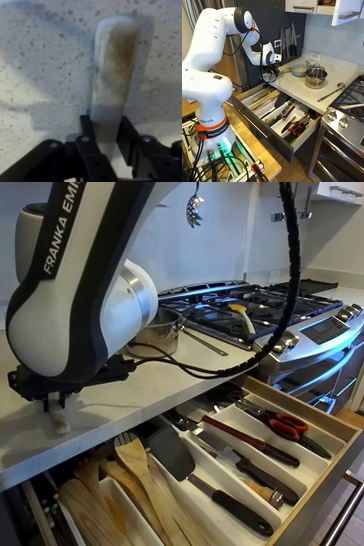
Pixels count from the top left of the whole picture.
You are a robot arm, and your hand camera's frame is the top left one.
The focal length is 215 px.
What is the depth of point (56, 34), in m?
0.127
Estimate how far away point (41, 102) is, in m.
0.160
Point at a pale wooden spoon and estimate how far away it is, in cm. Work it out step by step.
Pixel: (116, 65)
Edge pixels: (92, 83), (129, 90)
Size in the image = √((129 - 92)² + (90 - 83)²) = 38 px
Actual size ≈ 2.4 cm
Depth = focal length · actual size / size in the image = 215 · 2.4 / 38 = 13.6 cm
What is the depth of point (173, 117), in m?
0.188
